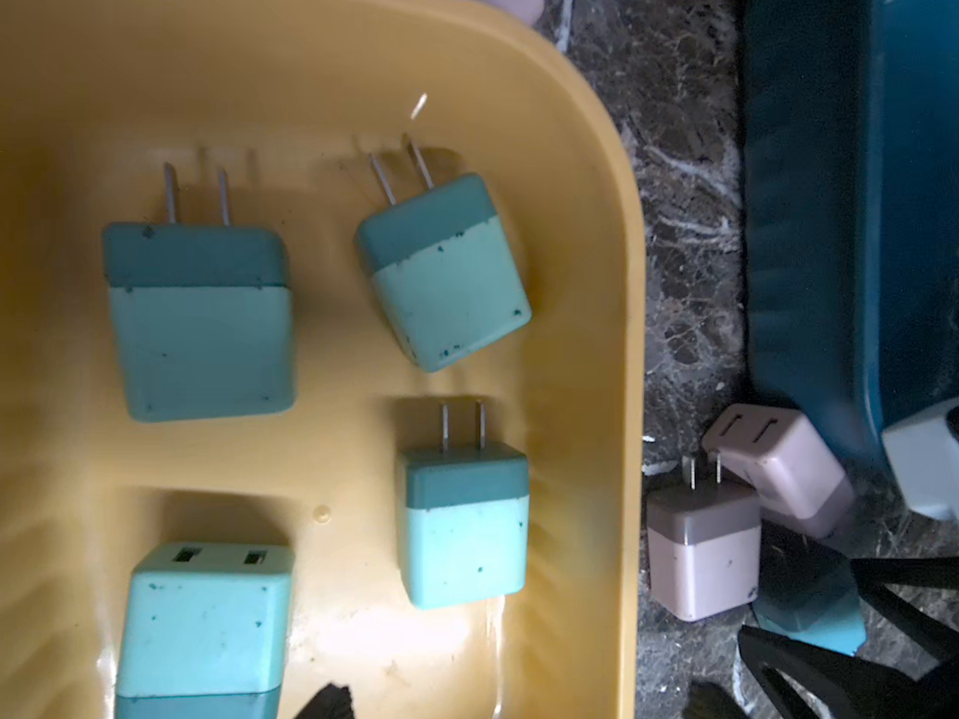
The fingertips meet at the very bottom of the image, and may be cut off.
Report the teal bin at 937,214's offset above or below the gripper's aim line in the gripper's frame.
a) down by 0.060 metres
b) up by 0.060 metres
b
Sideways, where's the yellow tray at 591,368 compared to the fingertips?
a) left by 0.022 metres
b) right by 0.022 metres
b
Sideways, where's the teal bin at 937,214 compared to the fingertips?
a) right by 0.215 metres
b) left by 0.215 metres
a
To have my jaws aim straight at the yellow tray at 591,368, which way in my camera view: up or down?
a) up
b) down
a
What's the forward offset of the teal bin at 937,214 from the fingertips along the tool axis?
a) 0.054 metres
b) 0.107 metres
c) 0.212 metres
c
